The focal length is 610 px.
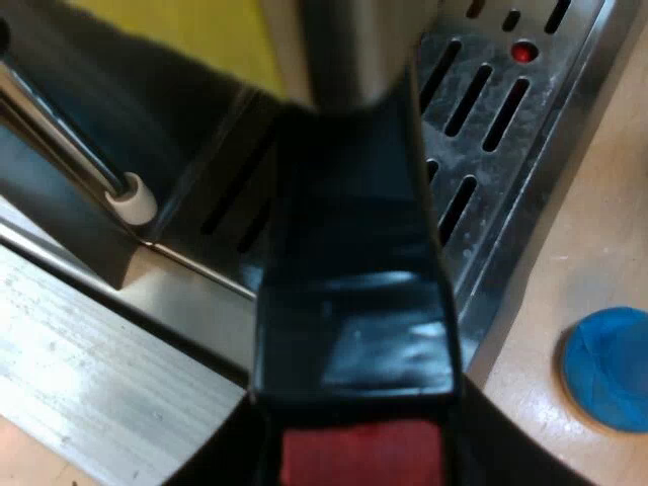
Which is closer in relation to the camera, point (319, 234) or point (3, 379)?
point (319, 234)

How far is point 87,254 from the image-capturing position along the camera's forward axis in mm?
211

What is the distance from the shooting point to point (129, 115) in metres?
0.195

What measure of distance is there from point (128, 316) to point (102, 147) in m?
0.070

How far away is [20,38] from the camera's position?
0.474 feet

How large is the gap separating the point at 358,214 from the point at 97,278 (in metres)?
0.179

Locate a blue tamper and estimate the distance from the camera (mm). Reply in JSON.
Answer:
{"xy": [608, 370], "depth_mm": 236}

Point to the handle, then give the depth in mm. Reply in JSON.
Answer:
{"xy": [349, 304], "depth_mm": 74}

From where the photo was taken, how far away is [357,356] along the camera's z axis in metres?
0.072

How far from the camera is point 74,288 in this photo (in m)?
0.235

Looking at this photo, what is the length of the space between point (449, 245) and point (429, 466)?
0.155 metres

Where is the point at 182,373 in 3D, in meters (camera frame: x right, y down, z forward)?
(-0.053, 0.040, 0.217)

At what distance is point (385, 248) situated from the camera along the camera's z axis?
78 millimetres

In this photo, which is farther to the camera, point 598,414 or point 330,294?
point 598,414

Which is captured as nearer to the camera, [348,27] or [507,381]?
[348,27]

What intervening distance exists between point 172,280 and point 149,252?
1.5 cm

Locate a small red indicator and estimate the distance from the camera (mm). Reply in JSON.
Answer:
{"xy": [522, 51], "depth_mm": 254}

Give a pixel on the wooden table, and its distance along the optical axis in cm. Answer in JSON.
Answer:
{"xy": [577, 253], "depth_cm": 27.6}

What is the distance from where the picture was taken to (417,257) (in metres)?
0.078

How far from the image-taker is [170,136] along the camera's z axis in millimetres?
219

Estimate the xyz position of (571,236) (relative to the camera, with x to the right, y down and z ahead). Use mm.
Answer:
(108, -10, 279)
